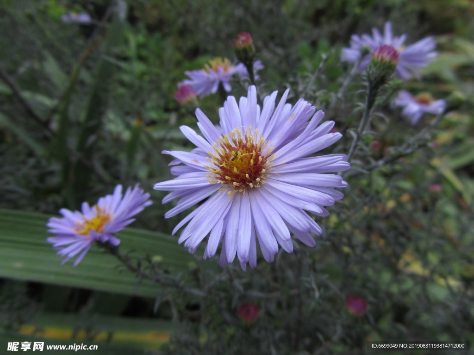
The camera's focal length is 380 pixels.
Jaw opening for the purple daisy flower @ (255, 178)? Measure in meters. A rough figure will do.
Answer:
Somewhere near 0.03 meters.
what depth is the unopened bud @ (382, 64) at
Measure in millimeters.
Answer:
66 millimeters or so.
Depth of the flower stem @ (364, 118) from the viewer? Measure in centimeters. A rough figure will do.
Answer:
Its depth is about 7 centimeters.
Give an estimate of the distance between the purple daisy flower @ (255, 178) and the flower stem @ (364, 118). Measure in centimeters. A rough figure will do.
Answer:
Best guess: 2 centimeters.
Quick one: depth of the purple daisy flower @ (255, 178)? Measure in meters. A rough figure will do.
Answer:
Its depth is about 0.07 meters.
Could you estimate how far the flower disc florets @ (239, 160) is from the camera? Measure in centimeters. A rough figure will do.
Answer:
About 7 centimeters from the camera.
